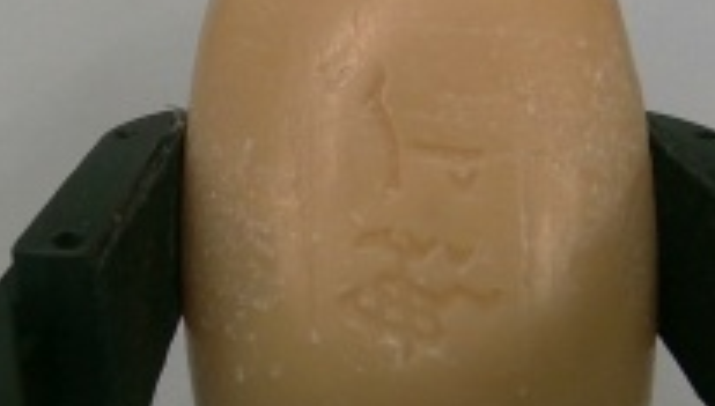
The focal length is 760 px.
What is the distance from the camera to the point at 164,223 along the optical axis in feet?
0.27

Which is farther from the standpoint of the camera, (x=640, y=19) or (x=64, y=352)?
(x=640, y=19)

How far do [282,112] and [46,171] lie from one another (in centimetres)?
13.8

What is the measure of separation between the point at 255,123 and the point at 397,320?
2.5 centimetres

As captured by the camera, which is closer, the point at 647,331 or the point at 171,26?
the point at 647,331

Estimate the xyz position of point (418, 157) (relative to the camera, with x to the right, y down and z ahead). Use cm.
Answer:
(0.6, -0.5, 7.6)

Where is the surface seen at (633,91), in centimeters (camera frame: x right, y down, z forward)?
(3.1, -1.3, 8.6)

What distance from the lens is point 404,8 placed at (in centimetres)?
7.8

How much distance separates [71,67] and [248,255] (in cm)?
15.1

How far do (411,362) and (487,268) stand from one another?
0.01 metres

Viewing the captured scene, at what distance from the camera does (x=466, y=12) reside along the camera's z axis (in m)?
0.08

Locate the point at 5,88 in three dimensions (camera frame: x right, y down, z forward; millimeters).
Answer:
(-98, -32, 203)

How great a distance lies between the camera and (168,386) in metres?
0.18

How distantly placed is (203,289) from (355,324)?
0.02 metres

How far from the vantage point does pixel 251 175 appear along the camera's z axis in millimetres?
79

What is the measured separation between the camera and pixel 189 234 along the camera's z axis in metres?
0.09

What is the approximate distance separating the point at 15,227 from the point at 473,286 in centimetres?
15.1

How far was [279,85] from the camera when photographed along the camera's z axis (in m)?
0.08

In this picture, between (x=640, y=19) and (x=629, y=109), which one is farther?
(x=640, y=19)

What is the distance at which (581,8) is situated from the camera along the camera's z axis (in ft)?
0.27

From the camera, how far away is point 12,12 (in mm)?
212
